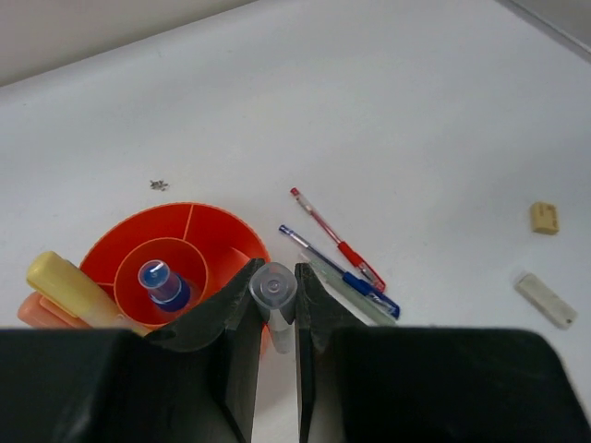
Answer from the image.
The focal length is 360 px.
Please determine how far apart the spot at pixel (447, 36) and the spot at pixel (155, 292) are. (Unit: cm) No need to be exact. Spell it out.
fifty-six centimetres
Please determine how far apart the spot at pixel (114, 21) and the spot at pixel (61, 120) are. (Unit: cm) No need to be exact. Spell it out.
sixteen centimetres
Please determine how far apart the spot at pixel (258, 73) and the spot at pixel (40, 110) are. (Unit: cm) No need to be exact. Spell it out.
twenty-nine centimetres
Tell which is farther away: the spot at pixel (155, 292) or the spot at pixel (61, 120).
the spot at pixel (61, 120)
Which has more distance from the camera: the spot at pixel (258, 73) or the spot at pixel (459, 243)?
the spot at pixel (258, 73)
